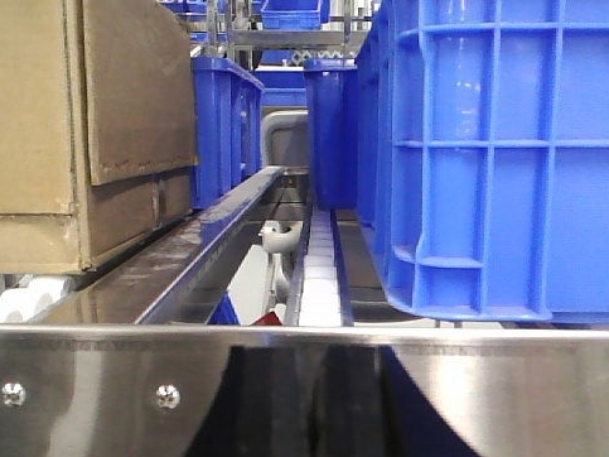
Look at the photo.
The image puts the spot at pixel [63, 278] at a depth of 15 in.
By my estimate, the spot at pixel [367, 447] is 3 in from the camera.
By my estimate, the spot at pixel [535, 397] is 9 in from the camera.
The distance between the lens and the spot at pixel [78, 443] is 9 in.
